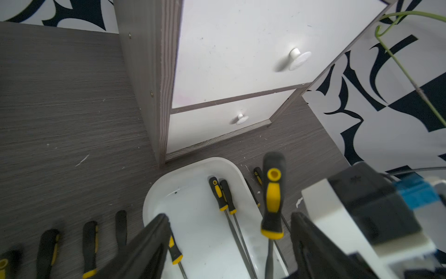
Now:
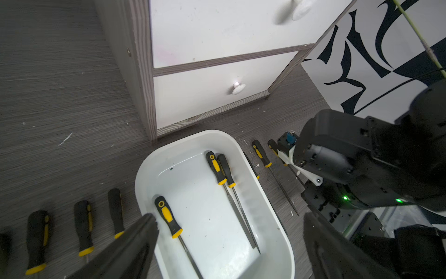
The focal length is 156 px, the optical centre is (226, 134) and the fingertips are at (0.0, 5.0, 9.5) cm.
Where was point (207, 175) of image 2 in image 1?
[209, 200]
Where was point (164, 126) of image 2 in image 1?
[172, 151]
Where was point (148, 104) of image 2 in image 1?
[162, 135]
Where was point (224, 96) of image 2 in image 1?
[229, 125]
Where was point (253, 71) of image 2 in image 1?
[255, 104]
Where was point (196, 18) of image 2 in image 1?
[210, 73]
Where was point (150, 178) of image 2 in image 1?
[156, 201]
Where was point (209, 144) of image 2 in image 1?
[213, 170]
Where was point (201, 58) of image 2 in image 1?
[211, 99]
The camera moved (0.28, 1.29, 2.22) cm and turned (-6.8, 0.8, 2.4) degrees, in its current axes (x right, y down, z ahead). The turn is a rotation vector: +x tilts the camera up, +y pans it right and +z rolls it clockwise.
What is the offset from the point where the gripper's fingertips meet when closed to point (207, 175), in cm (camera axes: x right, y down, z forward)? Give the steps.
Match in image 1: (209, 200)
Lens distortion: small
Corrected for the turn = (209, 200) rotated by (6.8, -0.8, -2.4) degrees = (210, 180)
Parallax in y = 180 - 175 = 5 px, too small to triangulate
Estimated depth ≈ 28.8 cm
Right of the camera ≈ -3.6 cm
Down from the camera ≈ 7.0 cm
From the fingertips = (right, down, depth) - fingertips = (-3.6, 7.0, 28.8) - (0.0, 5.0, 9.5) = (-3.6, 2.0, 19.3) cm
Is that point where the fingertips would close? no
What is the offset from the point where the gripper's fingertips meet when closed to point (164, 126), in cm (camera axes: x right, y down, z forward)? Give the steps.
Match in image 1: (172, 151)
Lens distortion: small
Corrected for the turn = (172, 151) rotated by (6.8, -0.8, -2.4) degrees = (170, 135)
Parallax in y = 135 - 126 = 9 px, too small to triangulate
Estimated depth ≈ 27.2 cm
Right of the camera ≈ -11.0 cm
Down from the camera ≈ -1.3 cm
From the fingertips = (right, down, depth) - fingertips = (-11.0, -1.3, 27.2) - (0.0, 5.0, 9.5) = (-11.0, -6.3, 17.7) cm
Is that point where the fingertips would close? no
